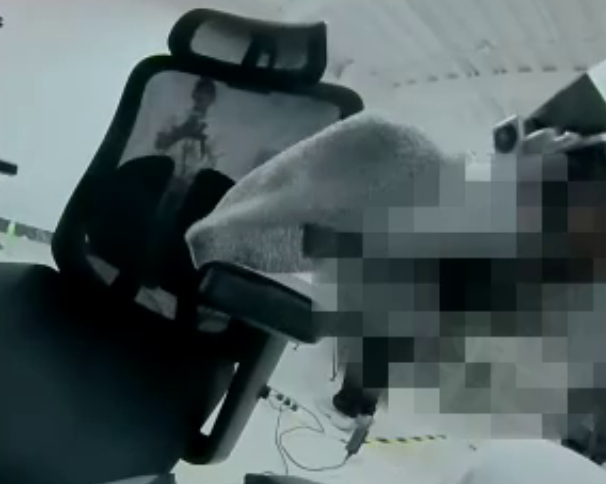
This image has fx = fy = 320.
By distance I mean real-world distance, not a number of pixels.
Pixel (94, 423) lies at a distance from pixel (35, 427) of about 6.2 cm.
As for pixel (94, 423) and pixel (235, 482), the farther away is pixel (235, 482).
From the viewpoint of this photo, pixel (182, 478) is 75.1 cm away.
